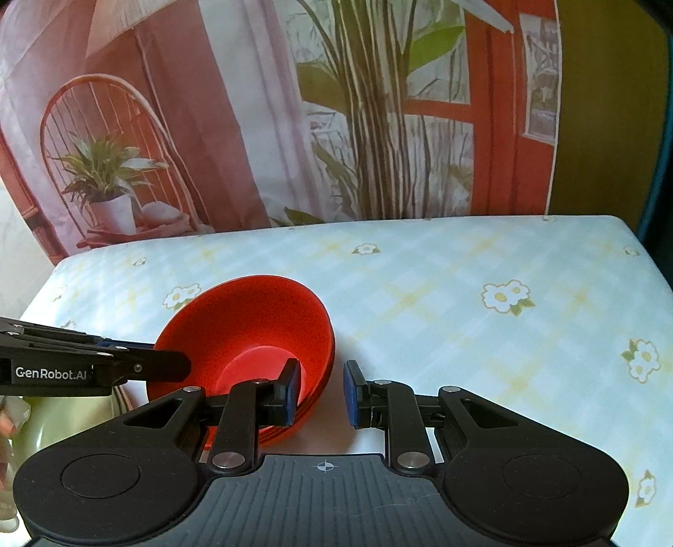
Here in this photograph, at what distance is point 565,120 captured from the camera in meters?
0.236

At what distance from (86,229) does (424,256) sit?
727mm

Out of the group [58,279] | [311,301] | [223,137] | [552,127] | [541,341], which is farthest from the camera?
[58,279]

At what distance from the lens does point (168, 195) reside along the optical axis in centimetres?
46.4

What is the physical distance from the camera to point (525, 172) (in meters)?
0.297

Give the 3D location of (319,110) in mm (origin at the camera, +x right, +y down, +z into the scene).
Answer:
(-6, -213, 321)

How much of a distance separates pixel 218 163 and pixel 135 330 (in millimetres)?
258

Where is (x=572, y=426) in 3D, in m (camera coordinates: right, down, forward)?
(0.159, 0.084, 0.141)

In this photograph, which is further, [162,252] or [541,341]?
[162,252]

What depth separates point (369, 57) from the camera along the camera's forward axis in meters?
0.257

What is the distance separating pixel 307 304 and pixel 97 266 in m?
0.448

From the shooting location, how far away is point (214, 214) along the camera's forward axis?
0.484 meters

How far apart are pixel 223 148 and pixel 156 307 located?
0.765 ft

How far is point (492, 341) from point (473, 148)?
22.5 cm

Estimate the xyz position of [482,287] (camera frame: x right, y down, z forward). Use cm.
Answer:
(13.3, -0.6, 24.2)

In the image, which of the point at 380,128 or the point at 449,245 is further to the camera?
the point at 380,128

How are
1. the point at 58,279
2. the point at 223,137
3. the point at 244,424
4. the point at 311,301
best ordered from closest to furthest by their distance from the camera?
the point at 244,424 → the point at 311,301 → the point at 223,137 → the point at 58,279

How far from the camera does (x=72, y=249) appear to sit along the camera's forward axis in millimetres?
644

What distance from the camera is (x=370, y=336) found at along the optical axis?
23.2cm

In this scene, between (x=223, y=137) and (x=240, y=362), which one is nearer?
(x=240, y=362)

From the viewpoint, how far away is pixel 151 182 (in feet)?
1.465

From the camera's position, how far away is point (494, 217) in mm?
319

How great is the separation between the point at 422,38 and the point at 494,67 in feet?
0.267
